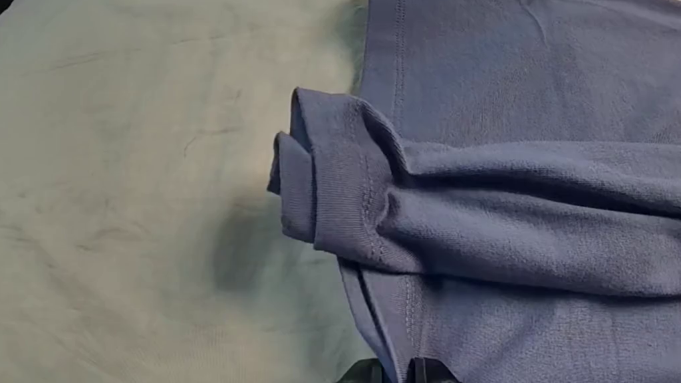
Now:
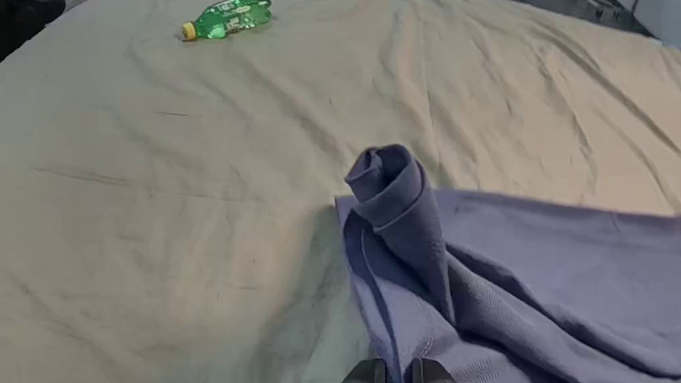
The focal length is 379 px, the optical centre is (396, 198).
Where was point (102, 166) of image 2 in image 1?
[82, 47]
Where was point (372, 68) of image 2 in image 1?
out of view
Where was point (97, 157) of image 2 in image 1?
[80, 41]
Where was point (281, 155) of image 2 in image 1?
out of view
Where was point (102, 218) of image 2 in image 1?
[72, 95]
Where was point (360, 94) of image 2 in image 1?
out of view
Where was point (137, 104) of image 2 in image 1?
out of view
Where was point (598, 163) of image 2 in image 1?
out of view
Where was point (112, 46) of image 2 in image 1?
out of view
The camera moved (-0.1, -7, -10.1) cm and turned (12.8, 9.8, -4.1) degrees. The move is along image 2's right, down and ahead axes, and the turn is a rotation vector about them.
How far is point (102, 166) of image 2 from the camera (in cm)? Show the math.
Same point in image 1: (82, 47)
Lens distortion: too large to triangulate
Depth by eye: about 32.0 cm
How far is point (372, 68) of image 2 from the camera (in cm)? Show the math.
Same point in image 1: out of view, so can't triangulate
Depth by eye: about 50.2 cm
